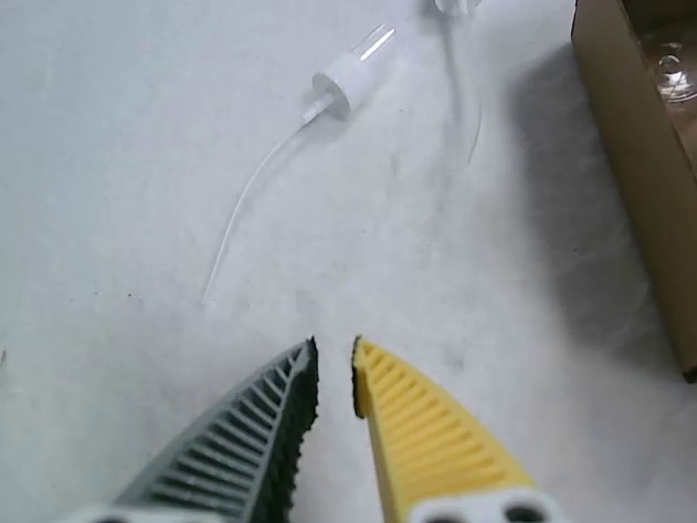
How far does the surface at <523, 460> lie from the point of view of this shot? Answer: roughly 6.2 inches
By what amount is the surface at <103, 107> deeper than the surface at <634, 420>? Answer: roughly 4.9 inches
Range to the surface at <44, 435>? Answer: roughly 7.8 inches
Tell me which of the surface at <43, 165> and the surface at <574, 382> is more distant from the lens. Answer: the surface at <43, 165>
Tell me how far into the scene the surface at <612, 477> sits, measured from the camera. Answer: roughly 5.9 inches
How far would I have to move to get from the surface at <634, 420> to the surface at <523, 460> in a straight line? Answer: roughly 1.5 inches
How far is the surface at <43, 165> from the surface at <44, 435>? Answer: roughly 5.8 inches
